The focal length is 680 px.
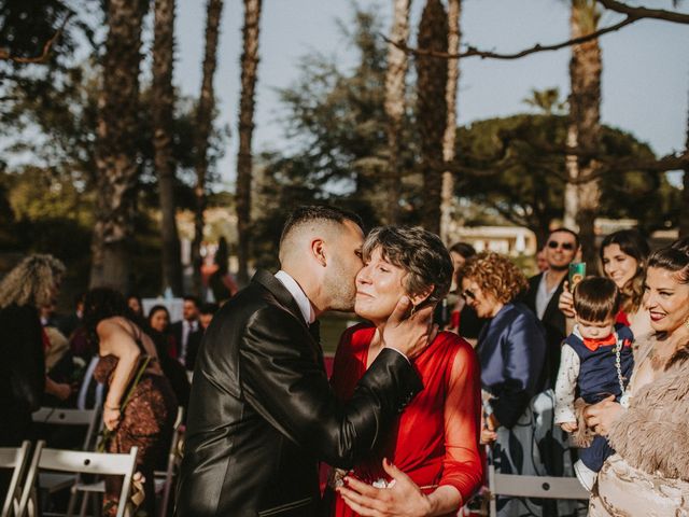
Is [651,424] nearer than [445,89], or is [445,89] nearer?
[651,424]

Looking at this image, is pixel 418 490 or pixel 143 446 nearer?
pixel 418 490

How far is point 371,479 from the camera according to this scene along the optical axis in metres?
2.22

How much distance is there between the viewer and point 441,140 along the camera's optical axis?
972 centimetres

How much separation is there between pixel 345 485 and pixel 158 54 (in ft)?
44.4

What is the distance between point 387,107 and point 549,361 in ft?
32.3

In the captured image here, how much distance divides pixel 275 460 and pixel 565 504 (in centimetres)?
304

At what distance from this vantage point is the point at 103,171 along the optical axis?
8984 mm

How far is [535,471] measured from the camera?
4.33 m

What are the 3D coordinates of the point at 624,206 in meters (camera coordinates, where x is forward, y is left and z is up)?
(36.81, -15.10, 2.81)

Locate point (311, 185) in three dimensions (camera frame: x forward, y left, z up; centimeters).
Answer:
(2906, 140, 309)

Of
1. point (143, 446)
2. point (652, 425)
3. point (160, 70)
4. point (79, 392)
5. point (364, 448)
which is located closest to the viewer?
point (364, 448)

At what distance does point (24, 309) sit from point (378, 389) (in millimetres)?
3389

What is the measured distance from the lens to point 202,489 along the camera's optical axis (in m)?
2.02

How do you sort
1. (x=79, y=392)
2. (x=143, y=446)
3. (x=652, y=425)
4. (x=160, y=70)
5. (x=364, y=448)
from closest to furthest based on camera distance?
1. (x=364, y=448)
2. (x=652, y=425)
3. (x=143, y=446)
4. (x=79, y=392)
5. (x=160, y=70)

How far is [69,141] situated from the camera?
26000 mm

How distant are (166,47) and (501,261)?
456 inches

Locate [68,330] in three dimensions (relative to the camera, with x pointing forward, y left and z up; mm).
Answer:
(9594, 3875, -1005)

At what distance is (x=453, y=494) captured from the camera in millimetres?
2090

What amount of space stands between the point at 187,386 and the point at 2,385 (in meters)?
1.90

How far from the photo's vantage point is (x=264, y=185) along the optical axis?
29359 mm

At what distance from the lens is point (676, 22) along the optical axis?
4.15 metres
